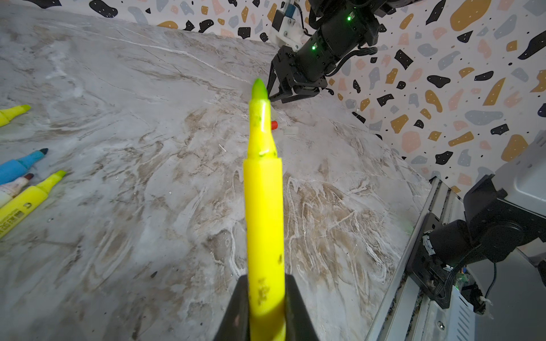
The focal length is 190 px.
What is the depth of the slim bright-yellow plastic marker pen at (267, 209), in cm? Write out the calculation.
Real span ≈ 1.3 cm
Endpoints: (245, 210), (283, 209)
Apparent span = sqrt((283 - 245)^2 + (210 - 209)^2) = 38 px
Depth = focal length * real span / apparent span = 190 * 1.3 / 38 = 6.5 cm
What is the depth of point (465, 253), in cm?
30.5
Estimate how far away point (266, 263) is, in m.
0.06
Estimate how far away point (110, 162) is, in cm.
23.3
